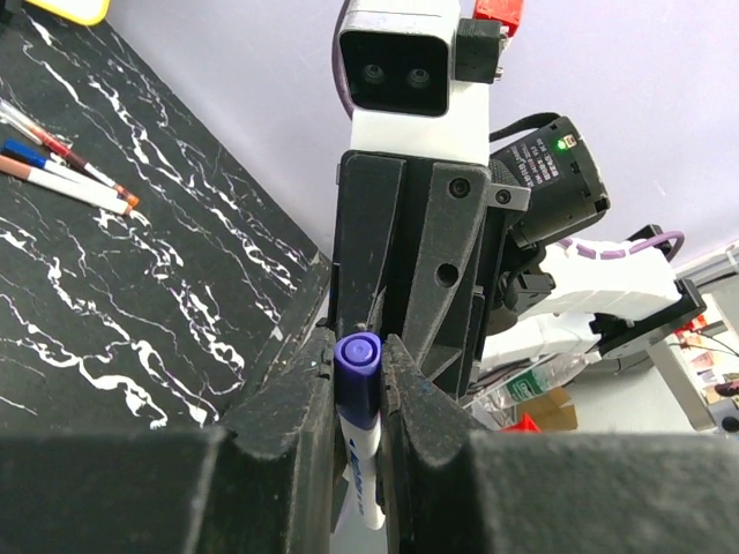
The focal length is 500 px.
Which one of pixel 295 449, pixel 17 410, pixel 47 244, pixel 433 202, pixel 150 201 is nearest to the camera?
pixel 295 449

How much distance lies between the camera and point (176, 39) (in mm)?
661

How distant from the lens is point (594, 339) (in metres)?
0.498

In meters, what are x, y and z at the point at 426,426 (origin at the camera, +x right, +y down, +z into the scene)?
(0.009, 0.023, 0.077)

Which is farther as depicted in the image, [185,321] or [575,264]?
[185,321]

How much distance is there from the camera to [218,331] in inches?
20.70

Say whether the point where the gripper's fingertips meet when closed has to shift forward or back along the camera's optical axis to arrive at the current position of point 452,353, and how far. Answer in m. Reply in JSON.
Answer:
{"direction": "forward", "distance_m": 0.054}

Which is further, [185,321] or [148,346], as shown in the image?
[185,321]

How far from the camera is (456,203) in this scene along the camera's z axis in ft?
0.608

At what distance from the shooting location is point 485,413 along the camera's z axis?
884 mm

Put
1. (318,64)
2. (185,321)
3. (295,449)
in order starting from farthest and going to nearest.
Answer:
(318,64), (185,321), (295,449)

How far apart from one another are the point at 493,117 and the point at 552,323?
283 mm

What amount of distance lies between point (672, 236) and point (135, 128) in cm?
58.0

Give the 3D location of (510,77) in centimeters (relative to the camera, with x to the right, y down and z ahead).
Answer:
(17.2, -24.1, 60.5)

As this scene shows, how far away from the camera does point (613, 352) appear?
0.508 meters

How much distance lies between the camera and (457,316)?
7.93 inches

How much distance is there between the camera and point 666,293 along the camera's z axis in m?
0.437

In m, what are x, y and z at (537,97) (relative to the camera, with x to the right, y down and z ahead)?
(0.206, -0.219, 0.611)

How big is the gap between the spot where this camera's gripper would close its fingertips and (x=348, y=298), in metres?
0.035

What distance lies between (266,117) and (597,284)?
496 millimetres

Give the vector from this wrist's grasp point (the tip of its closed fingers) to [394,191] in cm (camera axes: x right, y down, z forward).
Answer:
(1.3, -5.1, 4.0)

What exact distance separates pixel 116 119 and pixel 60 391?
0.324 metres

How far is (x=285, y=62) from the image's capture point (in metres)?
0.649

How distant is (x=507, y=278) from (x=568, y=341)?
0.718 feet

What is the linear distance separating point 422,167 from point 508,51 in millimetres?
476

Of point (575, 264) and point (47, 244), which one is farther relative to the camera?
point (47, 244)

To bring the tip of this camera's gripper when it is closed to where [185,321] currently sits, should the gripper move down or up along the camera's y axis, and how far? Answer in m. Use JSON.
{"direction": "down", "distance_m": 0.025}
